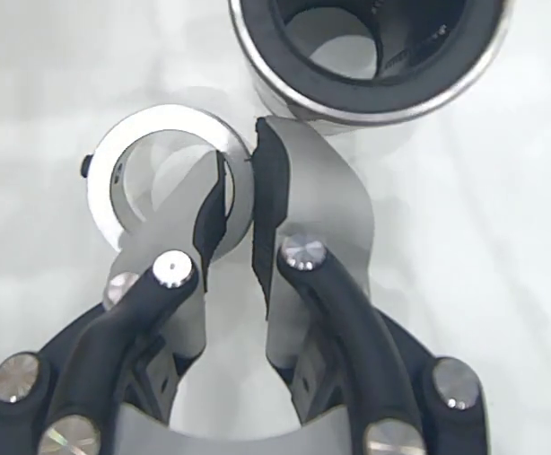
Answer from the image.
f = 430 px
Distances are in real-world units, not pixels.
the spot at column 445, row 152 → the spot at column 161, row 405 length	11.4 cm
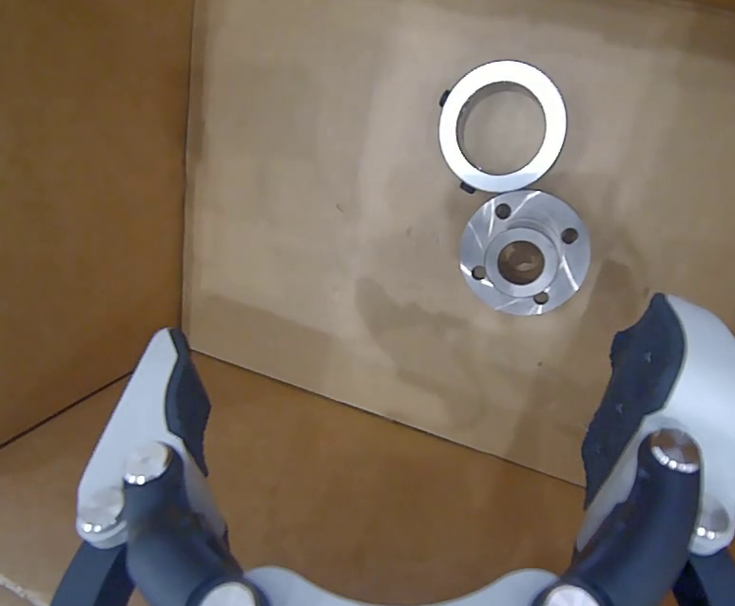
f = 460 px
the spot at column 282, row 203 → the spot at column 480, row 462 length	17.1 cm
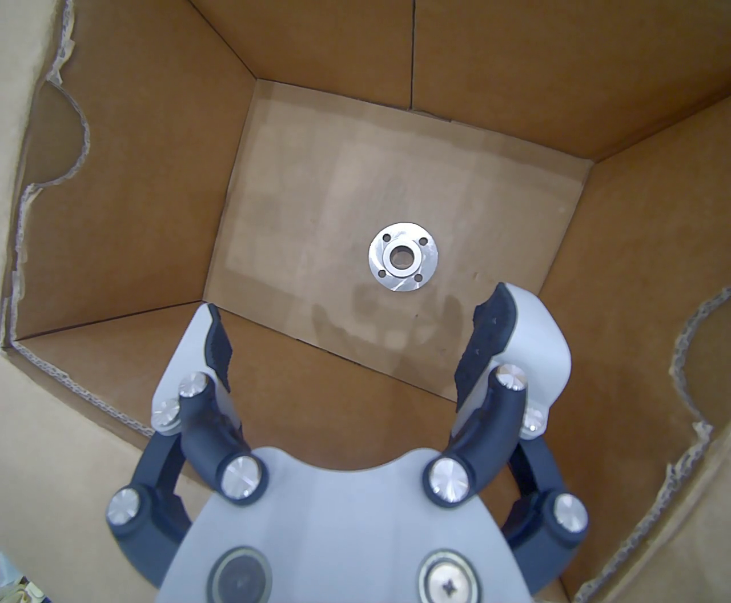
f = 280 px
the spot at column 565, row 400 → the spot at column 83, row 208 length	30.0 cm
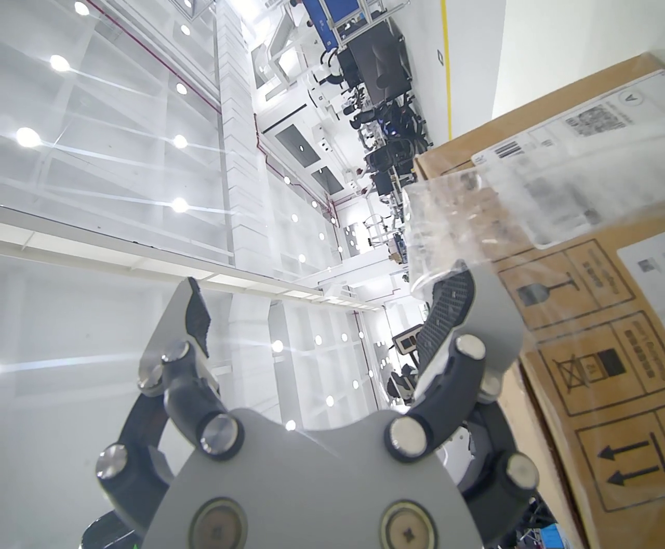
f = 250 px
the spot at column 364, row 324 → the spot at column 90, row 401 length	667.7 cm
